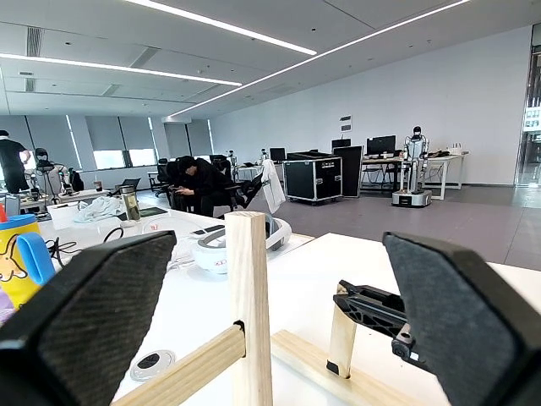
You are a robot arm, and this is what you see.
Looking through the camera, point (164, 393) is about 16.4 cm away.
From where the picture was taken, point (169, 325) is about 45.5 cm away.
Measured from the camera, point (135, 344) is 7.2 cm away.
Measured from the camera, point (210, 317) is 46.8 cm away.
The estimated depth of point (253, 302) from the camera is 20.8 cm.
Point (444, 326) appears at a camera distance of 6.3 cm.
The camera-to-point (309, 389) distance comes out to 30.8 cm.
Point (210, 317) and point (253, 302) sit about 30.0 cm from each other.
